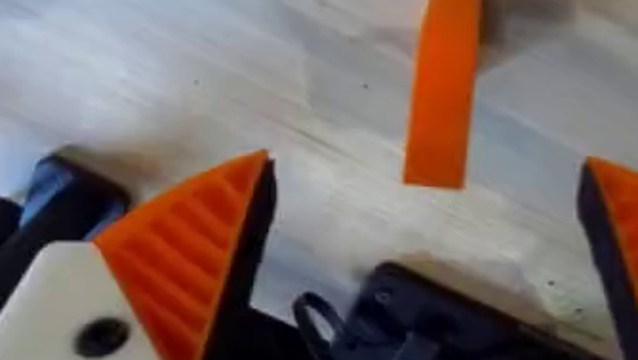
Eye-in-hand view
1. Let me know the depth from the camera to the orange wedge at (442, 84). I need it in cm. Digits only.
22.0
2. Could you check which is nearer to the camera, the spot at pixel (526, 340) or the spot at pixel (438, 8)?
spot at pixel (438, 8)
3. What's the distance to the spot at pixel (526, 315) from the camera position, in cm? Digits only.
34.6
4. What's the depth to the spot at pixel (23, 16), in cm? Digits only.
32.1
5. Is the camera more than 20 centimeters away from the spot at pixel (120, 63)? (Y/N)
Y
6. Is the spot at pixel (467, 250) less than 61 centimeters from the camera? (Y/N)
Y
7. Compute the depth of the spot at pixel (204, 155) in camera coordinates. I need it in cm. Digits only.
33.9
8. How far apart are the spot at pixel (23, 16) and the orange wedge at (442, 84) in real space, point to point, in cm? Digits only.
19.9
